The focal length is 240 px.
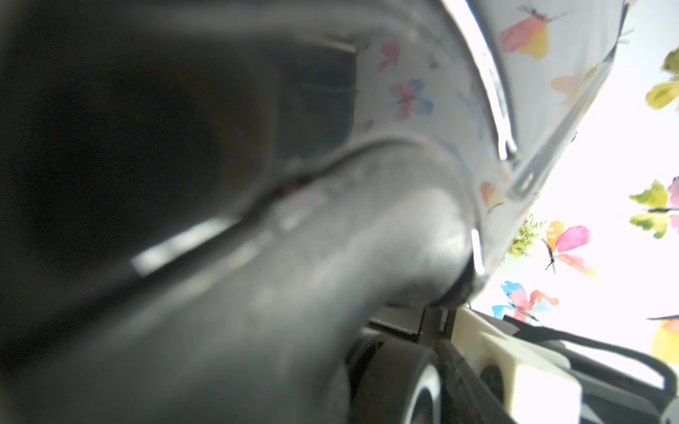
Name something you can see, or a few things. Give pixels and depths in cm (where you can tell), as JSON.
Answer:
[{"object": "wheel", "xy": [400, 382], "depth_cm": 6.7}, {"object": "blurred shell", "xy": [331, 257]}]

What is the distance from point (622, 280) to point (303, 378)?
0.692m

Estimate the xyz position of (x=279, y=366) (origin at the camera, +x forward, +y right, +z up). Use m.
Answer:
(0.076, -0.020, -0.045)

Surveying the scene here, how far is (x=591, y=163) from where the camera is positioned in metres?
0.472

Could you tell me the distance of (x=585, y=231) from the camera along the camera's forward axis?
0.493 metres

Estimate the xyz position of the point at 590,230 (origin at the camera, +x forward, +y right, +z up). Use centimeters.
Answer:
(48.8, 51.3, -3.0)

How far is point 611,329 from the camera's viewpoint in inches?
19.01

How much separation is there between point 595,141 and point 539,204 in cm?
14.2

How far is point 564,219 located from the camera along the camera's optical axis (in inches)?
20.10

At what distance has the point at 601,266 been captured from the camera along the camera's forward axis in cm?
48.4

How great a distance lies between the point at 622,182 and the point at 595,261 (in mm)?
154

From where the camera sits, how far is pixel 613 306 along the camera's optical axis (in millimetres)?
480

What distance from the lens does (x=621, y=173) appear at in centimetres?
45.0

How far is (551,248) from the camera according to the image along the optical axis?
532 mm
